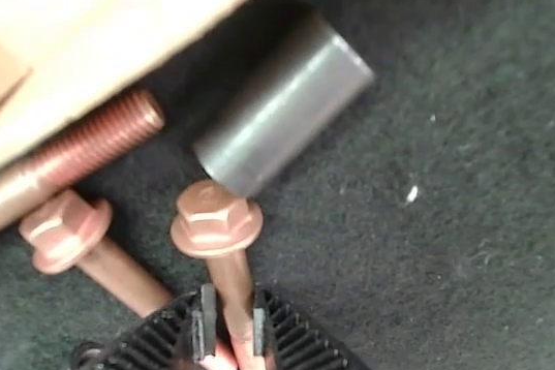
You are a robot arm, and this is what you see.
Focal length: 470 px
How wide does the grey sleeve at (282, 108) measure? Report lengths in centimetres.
1.7cm.

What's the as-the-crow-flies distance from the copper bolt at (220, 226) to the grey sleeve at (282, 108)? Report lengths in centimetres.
2.8cm.

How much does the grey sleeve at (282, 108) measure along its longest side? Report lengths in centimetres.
3.6cm.

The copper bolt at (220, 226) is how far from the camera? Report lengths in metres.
0.099m.

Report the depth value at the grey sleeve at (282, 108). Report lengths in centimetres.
8.8cm.

